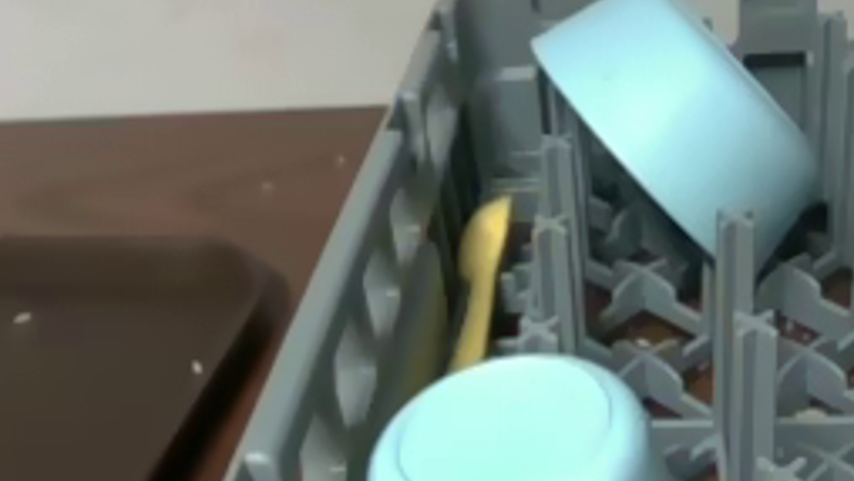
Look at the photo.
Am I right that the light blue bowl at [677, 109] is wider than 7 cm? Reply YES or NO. NO
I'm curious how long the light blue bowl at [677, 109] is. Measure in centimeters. about 10.2 cm
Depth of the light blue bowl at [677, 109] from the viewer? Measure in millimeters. about 349 mm
